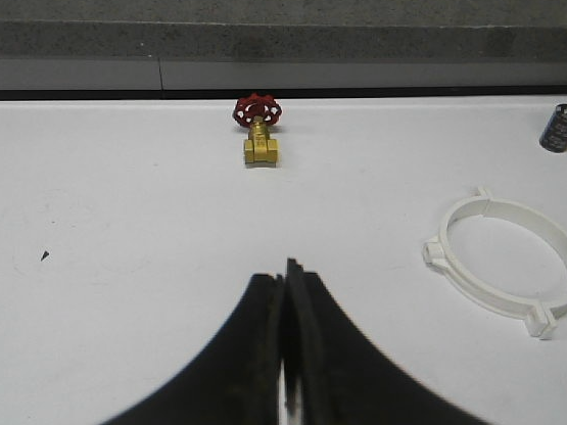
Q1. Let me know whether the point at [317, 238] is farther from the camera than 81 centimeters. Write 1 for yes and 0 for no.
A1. 0

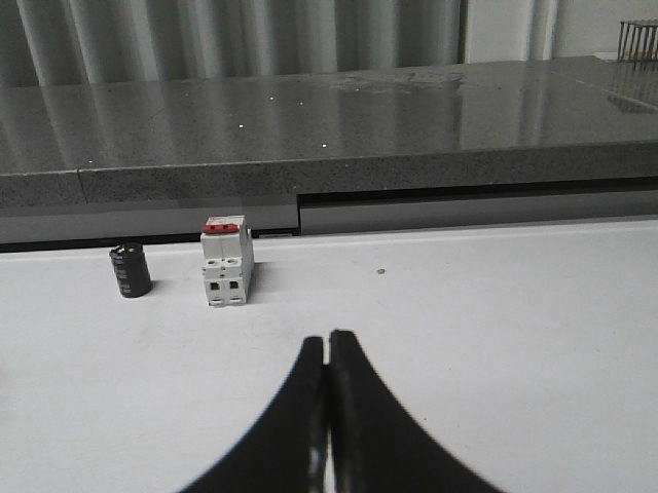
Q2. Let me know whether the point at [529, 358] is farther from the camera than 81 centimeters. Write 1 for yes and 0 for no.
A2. 0

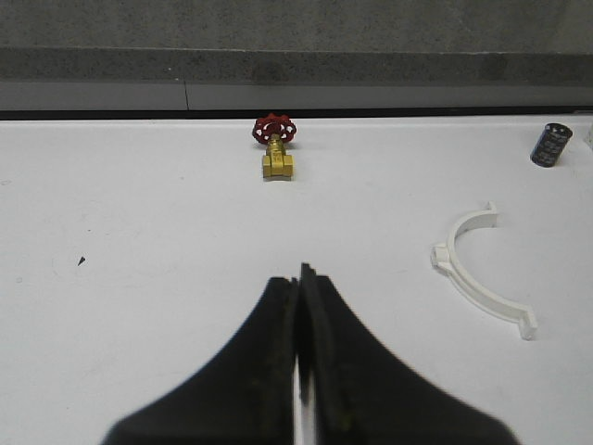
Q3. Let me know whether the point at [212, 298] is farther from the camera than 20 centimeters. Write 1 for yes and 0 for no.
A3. 1

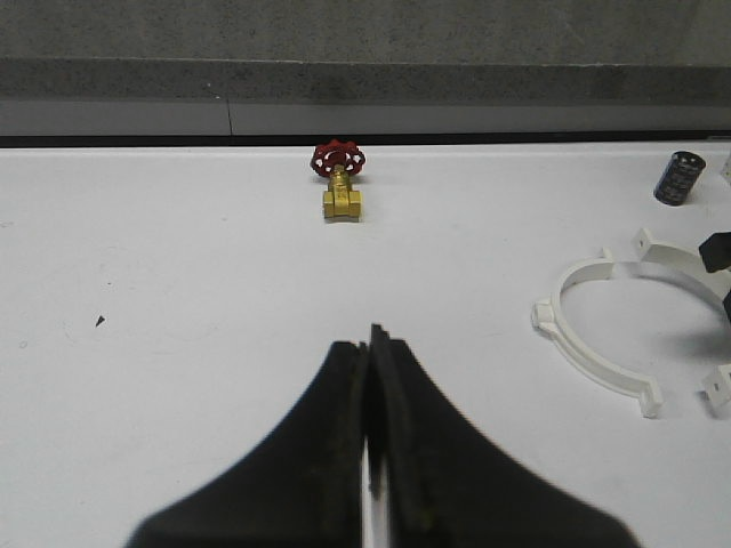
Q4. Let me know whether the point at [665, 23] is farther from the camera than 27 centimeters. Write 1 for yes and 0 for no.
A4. 1

